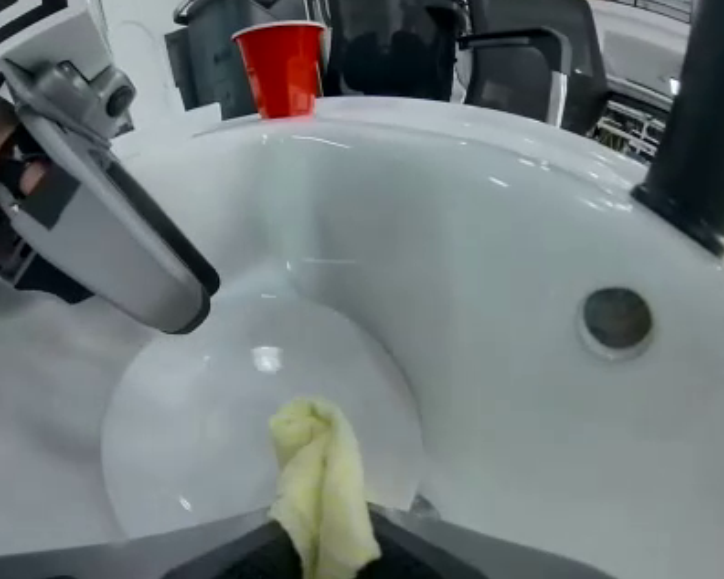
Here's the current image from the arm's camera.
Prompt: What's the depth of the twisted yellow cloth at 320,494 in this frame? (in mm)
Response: The depth is 76 millimetres.

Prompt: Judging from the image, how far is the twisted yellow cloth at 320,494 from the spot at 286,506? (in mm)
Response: Somewhere around 13 millimetres.

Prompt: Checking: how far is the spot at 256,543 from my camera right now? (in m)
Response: I'd say 0.051 metres.

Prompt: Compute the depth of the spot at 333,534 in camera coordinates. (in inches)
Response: Roughly 2.5 inches.

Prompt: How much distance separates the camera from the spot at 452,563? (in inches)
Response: 1.8 inches.

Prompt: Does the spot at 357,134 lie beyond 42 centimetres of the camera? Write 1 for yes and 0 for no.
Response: 0

